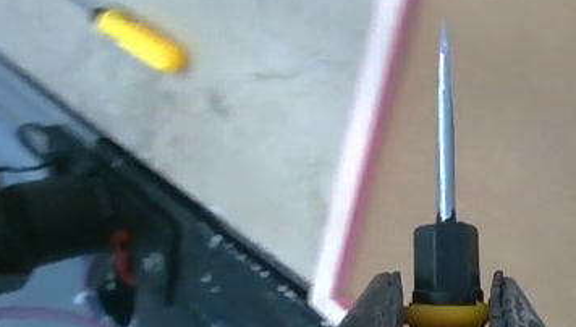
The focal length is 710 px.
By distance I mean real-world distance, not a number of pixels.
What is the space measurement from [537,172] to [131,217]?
14.08 inches

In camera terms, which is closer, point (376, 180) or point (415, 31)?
point (415, 31)

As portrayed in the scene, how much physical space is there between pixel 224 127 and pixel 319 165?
8.8cm

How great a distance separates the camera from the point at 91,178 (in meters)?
0.570

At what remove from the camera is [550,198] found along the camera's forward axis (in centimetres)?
25.4

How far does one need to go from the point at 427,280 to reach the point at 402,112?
7.15 inches

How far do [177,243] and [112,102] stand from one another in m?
0.120

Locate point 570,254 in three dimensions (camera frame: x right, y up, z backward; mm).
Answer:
(107, -35, -252)

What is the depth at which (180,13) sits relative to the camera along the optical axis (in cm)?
46.2

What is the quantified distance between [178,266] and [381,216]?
0.723 feet

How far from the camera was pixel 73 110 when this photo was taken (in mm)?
613

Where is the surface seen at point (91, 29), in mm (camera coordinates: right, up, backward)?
(-138, 97, -561)

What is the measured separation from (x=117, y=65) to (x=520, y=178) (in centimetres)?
35.1

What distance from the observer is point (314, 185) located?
383 mm

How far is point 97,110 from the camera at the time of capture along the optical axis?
57.7 centimetres

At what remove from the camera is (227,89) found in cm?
43.4

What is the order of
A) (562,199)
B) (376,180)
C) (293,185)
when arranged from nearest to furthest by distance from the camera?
(562,199)
(376,180)
(293,185)

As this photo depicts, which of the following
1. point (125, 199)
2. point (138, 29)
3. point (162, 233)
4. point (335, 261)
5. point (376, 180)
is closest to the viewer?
point (376, 180)

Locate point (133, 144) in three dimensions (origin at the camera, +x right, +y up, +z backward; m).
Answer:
(-0.105, 0.013, -0.539)

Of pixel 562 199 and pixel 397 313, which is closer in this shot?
pixel 397 313

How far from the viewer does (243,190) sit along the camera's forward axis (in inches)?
17.23

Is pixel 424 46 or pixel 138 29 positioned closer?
pixel 424 46

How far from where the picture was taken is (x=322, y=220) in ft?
1.255
